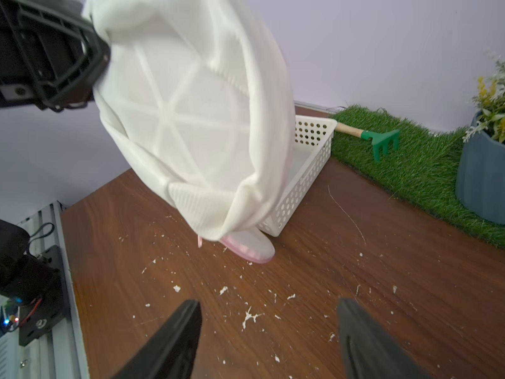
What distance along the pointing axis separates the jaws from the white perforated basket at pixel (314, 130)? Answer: 16.2 inches
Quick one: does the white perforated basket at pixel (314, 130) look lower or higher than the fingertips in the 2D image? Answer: higher
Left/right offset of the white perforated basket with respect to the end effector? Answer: right by 4.5 inches
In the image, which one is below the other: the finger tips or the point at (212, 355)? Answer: the point at (212, 355)
